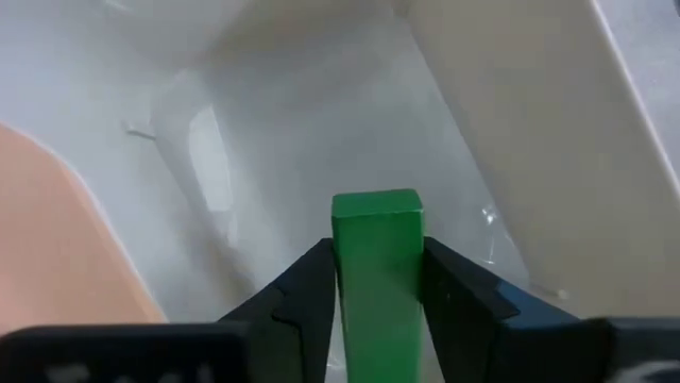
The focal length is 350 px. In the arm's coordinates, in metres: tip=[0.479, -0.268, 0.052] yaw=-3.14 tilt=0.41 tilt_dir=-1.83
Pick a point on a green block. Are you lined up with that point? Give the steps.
Green block: pixel (376, 250)
Going straight down, the gripper lands at: (380, 251)
Gap right in the image ≈ -0.004 m
Gap up in the image ≈ 0.002 m
Image right, in the arm's axes = (cos(yaw), sin(yaw)) = (cos(-3.14), sin(-3.14)) = (-1.000, -0.002)
Image up, in the arm's axes = (-sin(yaw), cos(yaw)) = (0.002, -1.000)
Move = gap right × image right + gap up × image up = -0.004 × (-1.000, -0.002) + 0.002 × (0.002, -1.000) = (0.004, -0.002) m
Goal = tip + move = (0.479, -0.268) + (0.004, -0.002) = (0.483, -0.270) m
Length of the move = √(0.004² + (-0.002)²) = 0.004 m
Lined up (within 0.02 m)? 0.004 < 0.02, so yes
